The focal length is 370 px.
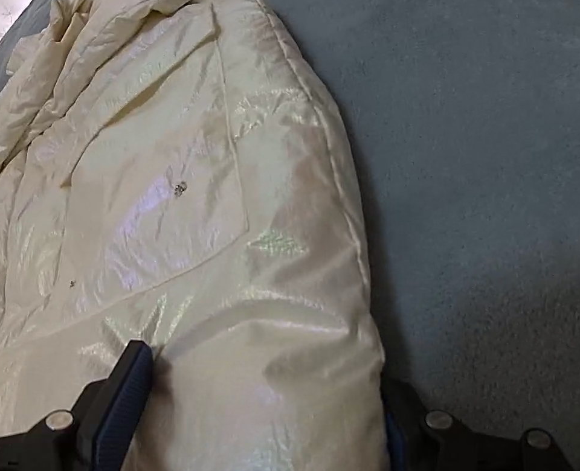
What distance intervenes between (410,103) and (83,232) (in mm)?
185

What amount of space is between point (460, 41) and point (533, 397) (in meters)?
0.150

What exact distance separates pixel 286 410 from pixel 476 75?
14.9cm

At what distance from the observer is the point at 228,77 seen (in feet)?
0.553

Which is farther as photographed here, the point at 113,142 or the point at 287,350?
the point at 113,142

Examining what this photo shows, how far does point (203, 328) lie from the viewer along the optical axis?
107mm

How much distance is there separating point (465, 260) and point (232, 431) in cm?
9.4

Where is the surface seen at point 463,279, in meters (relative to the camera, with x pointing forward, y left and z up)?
(0.120, -0.061, -0.015)

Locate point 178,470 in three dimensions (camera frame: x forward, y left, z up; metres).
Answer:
(0.085, 0.029, -0.065)

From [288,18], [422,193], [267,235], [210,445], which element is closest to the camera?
[210,445]

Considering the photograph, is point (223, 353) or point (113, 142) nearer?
point (223, 353)

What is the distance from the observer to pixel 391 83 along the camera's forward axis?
0.512 feet

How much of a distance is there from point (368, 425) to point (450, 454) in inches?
0.91

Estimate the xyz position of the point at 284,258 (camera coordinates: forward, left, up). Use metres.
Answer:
(0.110, 0.001, -0.007)

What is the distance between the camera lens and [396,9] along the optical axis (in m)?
0.166

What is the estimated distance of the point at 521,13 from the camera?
132 millimetres

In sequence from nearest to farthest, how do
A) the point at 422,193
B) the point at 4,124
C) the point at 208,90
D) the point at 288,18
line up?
the point at 422,193 → the point at 208,90 → the point at 288,18 → the point at 4,124

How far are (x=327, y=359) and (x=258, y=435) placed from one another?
2.6 cm

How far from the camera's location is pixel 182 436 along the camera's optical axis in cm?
9.0

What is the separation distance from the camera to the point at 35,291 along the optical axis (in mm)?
197

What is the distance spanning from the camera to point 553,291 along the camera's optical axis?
103mm

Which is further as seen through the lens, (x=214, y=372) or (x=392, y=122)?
(x=392, y=122)

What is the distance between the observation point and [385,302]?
5.14 inches
